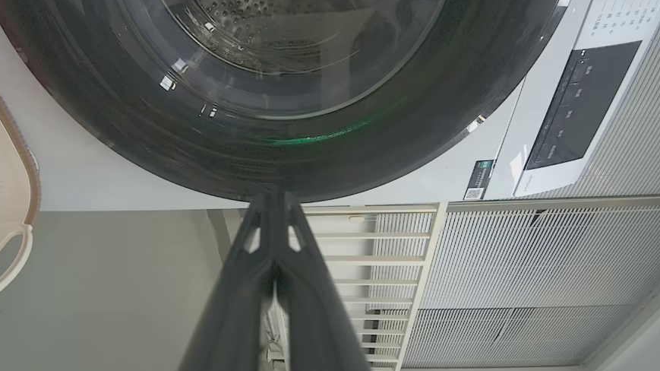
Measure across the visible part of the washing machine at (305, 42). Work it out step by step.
Real span: about 62.4 cm
Edge pixels: (11, 42), (648, 42)
Span in the image = 648 - 11 = 637 px
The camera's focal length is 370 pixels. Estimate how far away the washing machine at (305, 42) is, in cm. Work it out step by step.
Depth = focal length * real span / span in the image = 370 * 62.4 / 637 = 36.2 cm
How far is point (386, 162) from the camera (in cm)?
39.6
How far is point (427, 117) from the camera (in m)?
0.372
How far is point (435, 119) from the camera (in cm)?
37.0
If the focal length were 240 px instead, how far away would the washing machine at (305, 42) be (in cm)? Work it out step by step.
Depth = focal length * real span / span in the image = 240 * 62.4 / 637 = 23.5 cm
